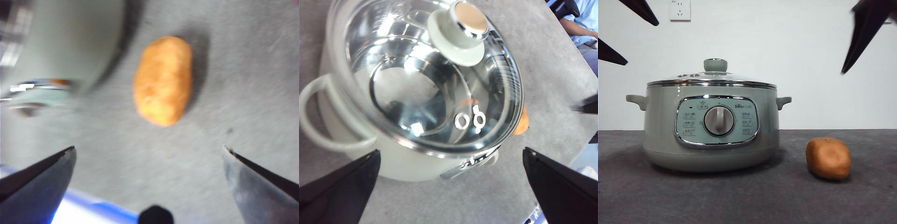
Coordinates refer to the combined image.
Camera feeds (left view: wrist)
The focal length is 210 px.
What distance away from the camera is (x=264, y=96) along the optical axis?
0.693 feet

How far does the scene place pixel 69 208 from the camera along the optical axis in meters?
0.09

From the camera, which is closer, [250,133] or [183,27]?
[250,133]

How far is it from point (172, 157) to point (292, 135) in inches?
5.18

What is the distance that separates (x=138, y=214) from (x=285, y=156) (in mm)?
202

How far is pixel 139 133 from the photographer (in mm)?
290

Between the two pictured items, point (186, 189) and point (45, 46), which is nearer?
point (45, 46)

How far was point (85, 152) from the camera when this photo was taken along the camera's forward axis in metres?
0.34

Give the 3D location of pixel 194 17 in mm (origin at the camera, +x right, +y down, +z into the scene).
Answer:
(47, -108, 244)

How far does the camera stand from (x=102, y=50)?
0.820 feet

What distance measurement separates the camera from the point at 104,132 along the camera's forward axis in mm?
323

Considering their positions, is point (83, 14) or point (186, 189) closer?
point (83, 14)

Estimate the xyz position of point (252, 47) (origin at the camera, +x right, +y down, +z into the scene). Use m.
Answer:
(0.101, -0.064, 0.214)

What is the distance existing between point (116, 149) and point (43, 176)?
240 mm

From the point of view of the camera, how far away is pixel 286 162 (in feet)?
0.67

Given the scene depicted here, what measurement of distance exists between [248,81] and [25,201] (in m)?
0.21

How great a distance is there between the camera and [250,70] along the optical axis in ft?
0.71

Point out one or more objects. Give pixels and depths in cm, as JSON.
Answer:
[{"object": "potato", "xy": [163, 80], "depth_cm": 21.1}]
